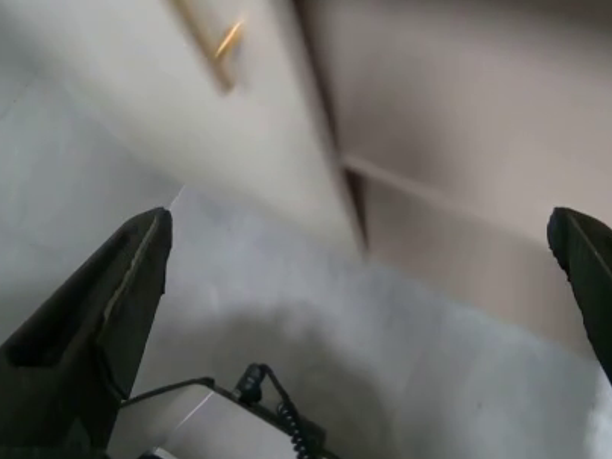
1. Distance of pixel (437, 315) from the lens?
77.6 cm.
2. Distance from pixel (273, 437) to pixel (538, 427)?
40.0 cm.
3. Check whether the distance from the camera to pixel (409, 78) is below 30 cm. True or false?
False.
